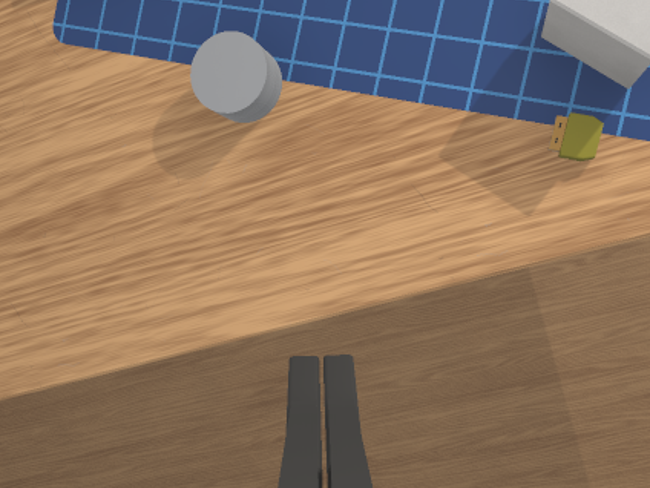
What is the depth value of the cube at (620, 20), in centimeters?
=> Maybe 30.7 centimeters.
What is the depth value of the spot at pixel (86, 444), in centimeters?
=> Maybe 120.0 centimeters.
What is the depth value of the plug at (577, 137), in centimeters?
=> Maybe 35.5 centimeters.
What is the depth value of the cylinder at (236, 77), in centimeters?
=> Maybe 38.4 centimeters.
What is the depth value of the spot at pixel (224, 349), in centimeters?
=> Maybe 113.5 centimeters.
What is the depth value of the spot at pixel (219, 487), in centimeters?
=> Maybe 113.3 centimeters.
